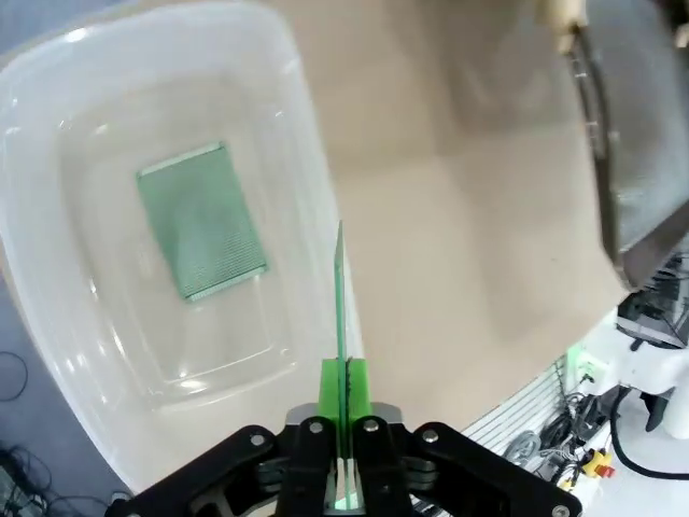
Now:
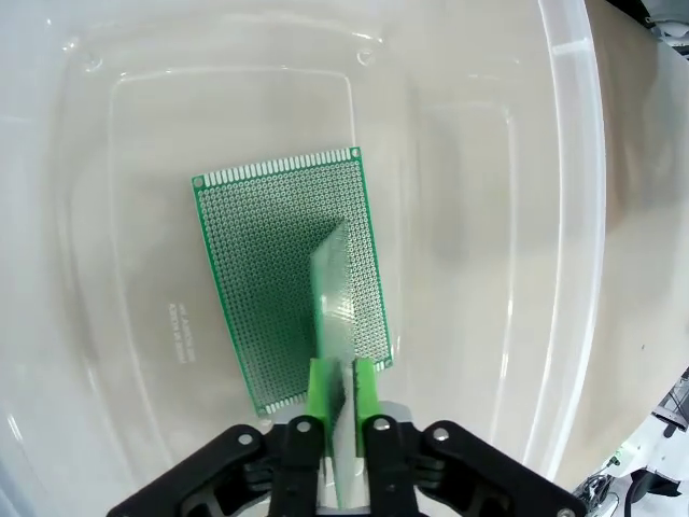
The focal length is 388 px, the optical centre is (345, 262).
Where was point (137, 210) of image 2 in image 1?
[110, 199]
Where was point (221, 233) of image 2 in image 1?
[155, 201]
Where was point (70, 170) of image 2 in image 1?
[73, 185]
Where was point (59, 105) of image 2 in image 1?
[61, 153]
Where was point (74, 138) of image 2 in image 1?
[72, 168]
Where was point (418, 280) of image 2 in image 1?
[278, 213]
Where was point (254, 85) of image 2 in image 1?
[158, 122]
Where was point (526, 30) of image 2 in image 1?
[348, 27]
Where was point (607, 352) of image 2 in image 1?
[497, 261]
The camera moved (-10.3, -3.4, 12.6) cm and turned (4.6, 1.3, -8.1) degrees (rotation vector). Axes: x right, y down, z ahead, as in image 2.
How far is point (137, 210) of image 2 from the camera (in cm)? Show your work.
Same point in image 1: (110, 199)
Lens distortion: too large to triangulate
Depth ≈ 14.7 cm
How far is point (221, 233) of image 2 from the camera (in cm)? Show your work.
Same point in image 1: (155, 201)
Lens distortion: too large to triangulate
Depth ≈ 16.1 cm
